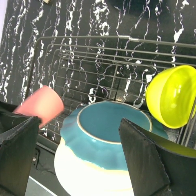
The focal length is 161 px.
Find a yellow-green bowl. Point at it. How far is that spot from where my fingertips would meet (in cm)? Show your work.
Where the fingertips would meet: at (77, 120), depth ≈ 14.9 cm
Yellow-green bowl: at (173, 96), depth ≈ 31.1 cm
Forward = object depth - fingertip depth = 31.1 - 14.9 = 16.2 cm
Right of the fingertips ≈ 18.7 cm
Down from the fingertips ≈ -2.6 cm
Distance = sqrt(forward^2 + right^2 + down^2) = sqrt(16.2^2 + 18.7^2 + (-2.6)^2) = 24.9 cm
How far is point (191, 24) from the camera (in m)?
0.339
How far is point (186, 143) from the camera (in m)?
0.333
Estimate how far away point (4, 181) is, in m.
0.084
